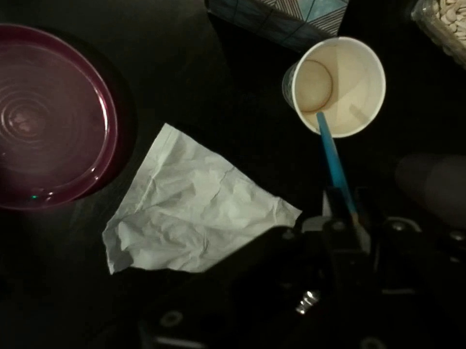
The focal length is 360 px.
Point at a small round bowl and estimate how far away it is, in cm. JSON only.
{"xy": [42, 118], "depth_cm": 37.4}
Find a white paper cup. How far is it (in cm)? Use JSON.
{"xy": [334, 84], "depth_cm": 39.3}
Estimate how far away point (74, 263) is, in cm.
41.5
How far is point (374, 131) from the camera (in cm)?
45.3
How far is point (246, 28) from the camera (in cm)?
38.8
